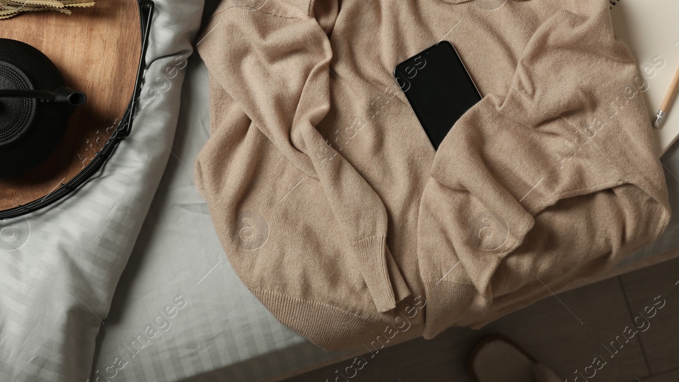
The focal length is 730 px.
(1) For a two-finger grasp, how wide is the smartphone at column 437, row 88?
Solution: ~2.9 inches
(2) Could you tell me how far apart the spiral notebook at column 669, row 31 and the sweater sleeve at column 300, row 78 really are?
Solution: ~15.7 inches
